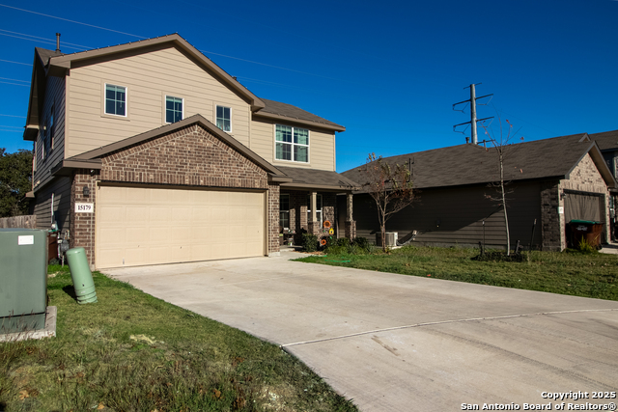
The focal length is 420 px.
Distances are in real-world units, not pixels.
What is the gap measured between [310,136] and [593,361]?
1624 cm

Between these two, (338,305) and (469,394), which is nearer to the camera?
(469,394)

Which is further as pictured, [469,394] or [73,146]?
[73,146]

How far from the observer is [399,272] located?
11.3 m

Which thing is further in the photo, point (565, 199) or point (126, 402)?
point (565, 199)

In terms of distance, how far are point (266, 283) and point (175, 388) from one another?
5.94 m

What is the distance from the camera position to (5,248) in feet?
16.1

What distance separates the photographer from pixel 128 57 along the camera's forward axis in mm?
14016

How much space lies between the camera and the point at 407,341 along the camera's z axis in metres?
5.18

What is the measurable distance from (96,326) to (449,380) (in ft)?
14.2

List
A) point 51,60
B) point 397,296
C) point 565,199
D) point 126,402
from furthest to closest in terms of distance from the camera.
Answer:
point 565,199
point 51,60
point 397,296
point 126,402

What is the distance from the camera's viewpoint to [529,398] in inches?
144

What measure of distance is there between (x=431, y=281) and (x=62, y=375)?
7949 mm

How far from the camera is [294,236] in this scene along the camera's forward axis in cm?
1927

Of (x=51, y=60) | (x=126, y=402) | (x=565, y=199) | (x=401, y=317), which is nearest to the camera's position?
(x=126, y=402)

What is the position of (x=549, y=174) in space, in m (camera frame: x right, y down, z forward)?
(9.23, -1.22, 16.03)

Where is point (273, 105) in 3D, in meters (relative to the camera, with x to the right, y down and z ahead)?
(-1.68, -4.77, 19.91)

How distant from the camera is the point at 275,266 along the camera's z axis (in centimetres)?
1243

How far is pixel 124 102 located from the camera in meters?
13.8

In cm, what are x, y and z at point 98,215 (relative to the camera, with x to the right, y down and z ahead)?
(-577, 27, 1150)

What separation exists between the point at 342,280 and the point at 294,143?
34.3 feet

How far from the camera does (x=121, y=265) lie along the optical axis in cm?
1186

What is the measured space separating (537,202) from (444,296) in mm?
10974
